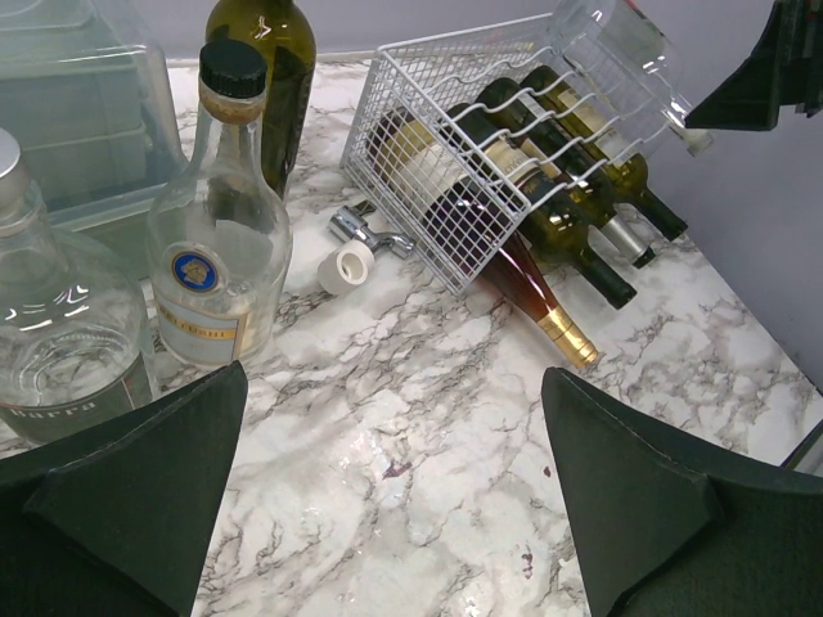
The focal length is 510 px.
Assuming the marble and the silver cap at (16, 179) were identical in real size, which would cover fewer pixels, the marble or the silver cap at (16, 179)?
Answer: The marble
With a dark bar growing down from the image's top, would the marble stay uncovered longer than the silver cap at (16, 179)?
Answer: Yes
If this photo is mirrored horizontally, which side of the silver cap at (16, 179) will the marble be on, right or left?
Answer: Left
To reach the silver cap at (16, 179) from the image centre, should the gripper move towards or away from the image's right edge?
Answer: Away from
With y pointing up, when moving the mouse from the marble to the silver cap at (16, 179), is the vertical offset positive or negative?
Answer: Positive
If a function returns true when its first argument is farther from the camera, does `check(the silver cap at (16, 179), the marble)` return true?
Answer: No
